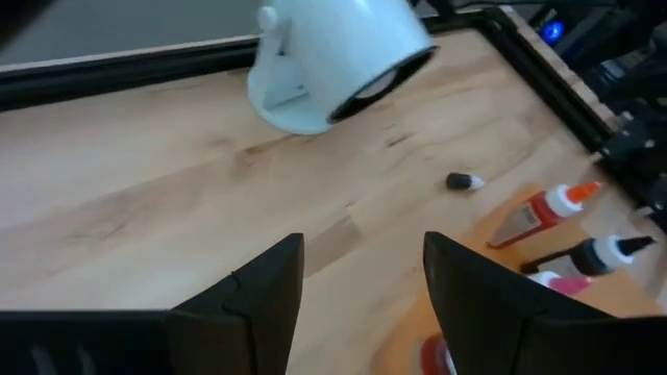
**Question:** Suppose the image is mirrored across its horizontal midline. Is the white cap @ <564, 207> then right or left of centre?
**Answer:** right

**Question:** From the camera's view, would pushing the white cylinder @ <360, 43> on its right side make it slide toward the white cap @ <564, 207>?
**Answer:** no

